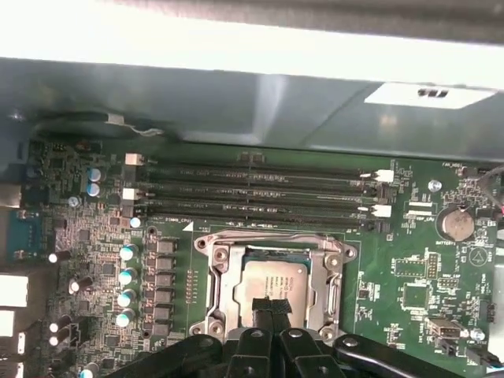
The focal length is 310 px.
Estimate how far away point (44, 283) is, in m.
0.188
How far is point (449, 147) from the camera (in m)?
0.169
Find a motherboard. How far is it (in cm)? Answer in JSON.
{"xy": [163, 235], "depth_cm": 20.1}
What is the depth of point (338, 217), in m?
0.200
